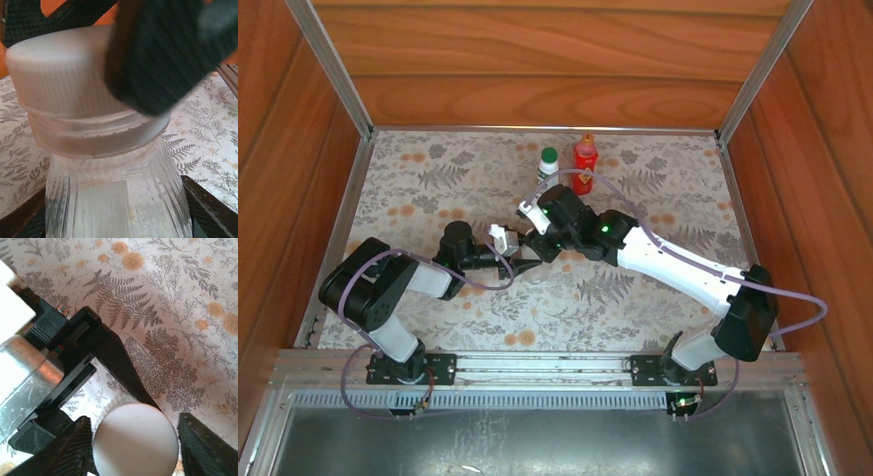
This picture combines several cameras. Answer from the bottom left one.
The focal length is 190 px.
> Tell me the end-effector-frame translation to the cap seen at (x=135, y=441). Reply in plain English.
Go 0 millimeters right, 0 millimeters down and 11 millimeters back.
